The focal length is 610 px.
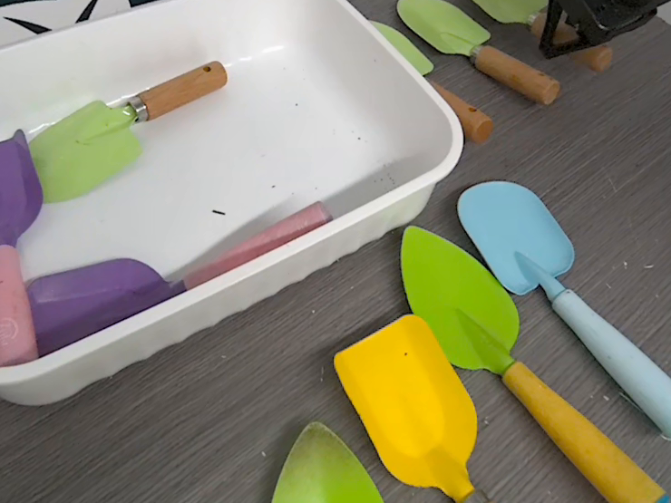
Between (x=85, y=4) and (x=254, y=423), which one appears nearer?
(x=254, y=423)

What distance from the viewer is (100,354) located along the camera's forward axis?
1.027 feet

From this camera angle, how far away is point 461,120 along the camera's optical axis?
501 mm

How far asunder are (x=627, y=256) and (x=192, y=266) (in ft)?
1.074

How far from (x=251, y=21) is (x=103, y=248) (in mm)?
232

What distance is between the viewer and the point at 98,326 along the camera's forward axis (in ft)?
1.232

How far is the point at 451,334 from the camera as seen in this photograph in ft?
1.366

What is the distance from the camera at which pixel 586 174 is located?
0.523 metres

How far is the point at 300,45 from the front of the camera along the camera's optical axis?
532 mm

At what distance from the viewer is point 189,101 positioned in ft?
1.619

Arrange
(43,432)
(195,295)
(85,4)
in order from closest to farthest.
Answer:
(195,295) < (43,432) < (85,4)

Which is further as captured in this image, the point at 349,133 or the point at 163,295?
the point at 349,133

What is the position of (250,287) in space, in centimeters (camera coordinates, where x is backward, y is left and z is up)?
(-36.2, 5.1, -1.9)

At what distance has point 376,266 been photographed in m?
0.444

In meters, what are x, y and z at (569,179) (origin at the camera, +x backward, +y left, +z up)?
(-0.517, -0.194, 0.058)

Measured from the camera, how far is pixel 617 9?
48.8cm

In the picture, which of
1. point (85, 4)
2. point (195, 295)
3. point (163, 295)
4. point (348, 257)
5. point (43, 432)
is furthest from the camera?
point (85, 4)

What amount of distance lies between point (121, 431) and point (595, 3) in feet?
1.494

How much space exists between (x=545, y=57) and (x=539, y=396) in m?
0.355

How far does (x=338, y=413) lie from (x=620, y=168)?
0.328m

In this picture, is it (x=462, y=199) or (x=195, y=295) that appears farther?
(x=462, y=199)

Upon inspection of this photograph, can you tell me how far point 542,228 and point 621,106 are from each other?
7.40 inches

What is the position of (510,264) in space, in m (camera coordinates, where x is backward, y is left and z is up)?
(-0.455, -0.127, -0.007)
